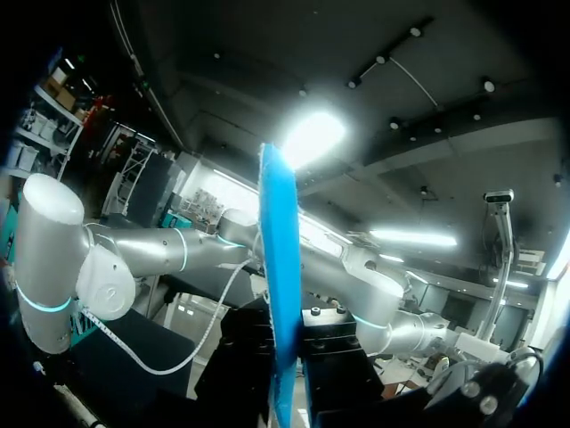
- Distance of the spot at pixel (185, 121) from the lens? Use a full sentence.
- In camera coordinates, the spot at pixel (185, 121) has a depth of 11.5 ft.
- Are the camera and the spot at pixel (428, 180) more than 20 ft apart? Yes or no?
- No
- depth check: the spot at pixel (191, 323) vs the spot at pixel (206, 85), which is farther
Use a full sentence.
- Of the spot at pixel (191, 323) and the spot at pixel (206, 85), the one farther from the camera is the spot at pixel (206, 85).
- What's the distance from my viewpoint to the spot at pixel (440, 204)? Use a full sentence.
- The spot at pixel (440, 204) lies at roughly 9.2 ft from the camera.
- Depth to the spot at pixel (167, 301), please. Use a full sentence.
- Seen from the camera, the spot at pixel (167, 301) lies at a depth of 3.8 ft.
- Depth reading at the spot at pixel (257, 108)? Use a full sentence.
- The camera's distance to the spot at pixel (257, 108) comes out to 8.8 ft.
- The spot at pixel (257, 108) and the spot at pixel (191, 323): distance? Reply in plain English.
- Straight-line distance, the spot at pixel (257, 108) to the spot at pixel (191, 323): 10.0 ft.
